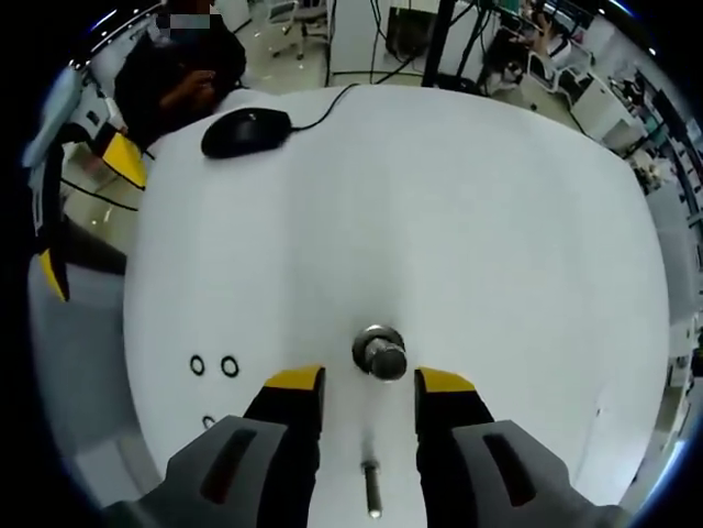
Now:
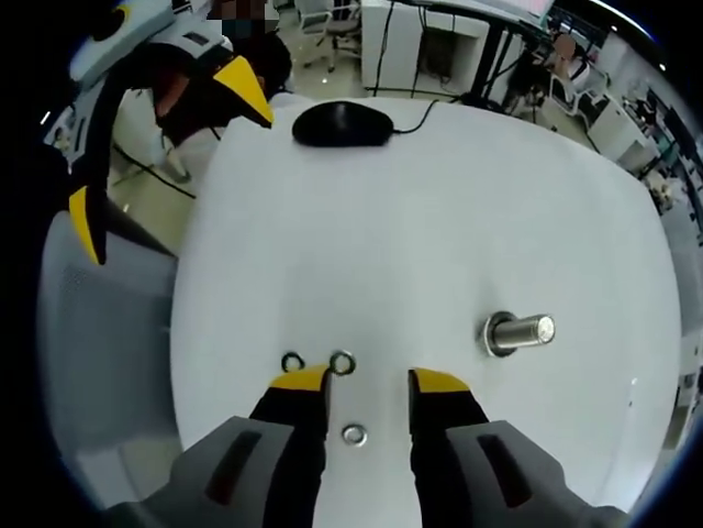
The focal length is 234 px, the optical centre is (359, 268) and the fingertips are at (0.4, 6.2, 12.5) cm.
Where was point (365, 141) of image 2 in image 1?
[262, 145]
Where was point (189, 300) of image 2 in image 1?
[136, 317]
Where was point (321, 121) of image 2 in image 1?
[223, 133]
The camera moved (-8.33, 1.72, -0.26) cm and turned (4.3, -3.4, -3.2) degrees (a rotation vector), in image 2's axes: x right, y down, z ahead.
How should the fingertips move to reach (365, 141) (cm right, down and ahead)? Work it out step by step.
In image 1: (262, 145)
Lens distortion: too large to triangulate
Depth by eye ≈ 21.4 cm
Right of the camera ≈ 0.6 cm
Down from the camera ≈ -13.0 cm
Offset = (right, down, depth) - fingertips = (0.6, -13.0, 21.4) - (0.4, 6.2, 12.5) = (0.2, -19.2, 8.9) cm
Between the fingers? no
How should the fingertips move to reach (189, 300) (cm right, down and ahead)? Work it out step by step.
In image 1: (136, 317)
Lens distortion: too large to triangulate
Depth by eye ≈ 17.3 cm
Right of the camera ≈ -15.7 cm
Down from the camera ≈ 3.0 cm
Offset = (right, down, depth) - fingertips = (-15.7, 3.0, 17.3) - (0.4, 6.2, 12.5) = (-16.1, -3.2, 4.8) cm
Between the fingers? no
